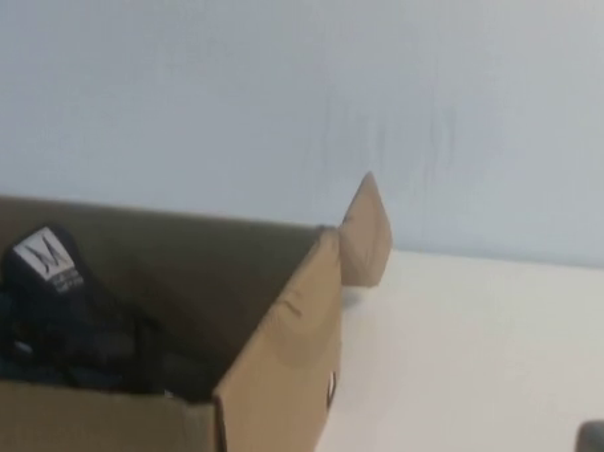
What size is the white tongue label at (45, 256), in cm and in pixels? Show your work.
Physical size ≈ 2.7 cm
Edge pixels: (30, 236), (59, 275)
Size in the image = √((59 − 30)² + (275 − 236)²) = 49 px
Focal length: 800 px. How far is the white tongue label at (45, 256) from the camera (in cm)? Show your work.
Distance from the camera = focal length × physical size / size in the image = 800 × 2.7 / 49 = 44.1 cm
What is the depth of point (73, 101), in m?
0.80
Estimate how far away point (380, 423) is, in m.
0.51
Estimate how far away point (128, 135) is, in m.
0.81
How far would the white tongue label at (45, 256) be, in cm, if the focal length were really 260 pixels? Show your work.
Distance from the camera = focal length × physical size / size in the image = 260 × 2.7 / 49 = 14.3 cm
